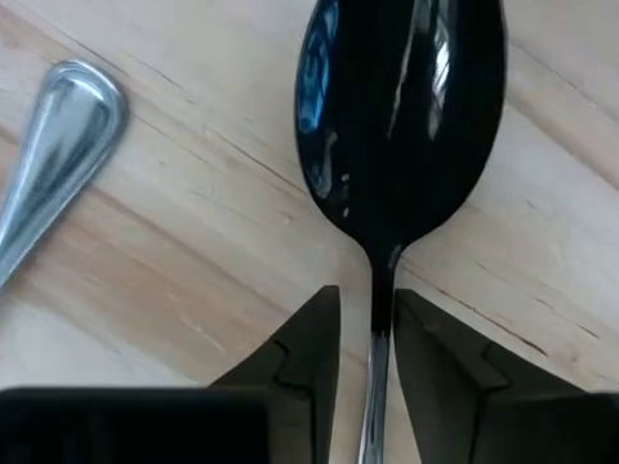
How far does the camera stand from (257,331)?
0.389 ft

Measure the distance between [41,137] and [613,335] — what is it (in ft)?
0.523

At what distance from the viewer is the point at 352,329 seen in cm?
11.6

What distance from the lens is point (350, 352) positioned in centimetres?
11.8

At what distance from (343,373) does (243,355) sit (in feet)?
0.096

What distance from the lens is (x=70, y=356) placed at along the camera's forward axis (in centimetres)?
12.6

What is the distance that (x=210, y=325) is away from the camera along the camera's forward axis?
11.9 centimetres

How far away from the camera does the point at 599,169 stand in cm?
9.9

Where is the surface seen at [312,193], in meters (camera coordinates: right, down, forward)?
(0.001, -0.009, 0.095)

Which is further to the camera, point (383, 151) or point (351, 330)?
point (351, 330)

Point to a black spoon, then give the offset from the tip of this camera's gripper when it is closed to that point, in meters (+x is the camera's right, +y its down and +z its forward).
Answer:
(400, 103), offset (0.003, -0.046, -0.022)

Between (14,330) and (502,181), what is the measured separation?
5.60 inches

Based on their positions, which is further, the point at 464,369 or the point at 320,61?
the point at 320,61

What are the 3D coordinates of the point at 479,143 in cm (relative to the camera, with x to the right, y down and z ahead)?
(3.7, -1.9, 8.9)

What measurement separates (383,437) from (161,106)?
0.362 feet

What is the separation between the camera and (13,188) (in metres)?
0.113

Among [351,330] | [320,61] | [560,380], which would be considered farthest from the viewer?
[351,330]

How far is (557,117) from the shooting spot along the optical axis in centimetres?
9.7

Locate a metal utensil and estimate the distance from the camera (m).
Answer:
(13, 245), 0.115 m
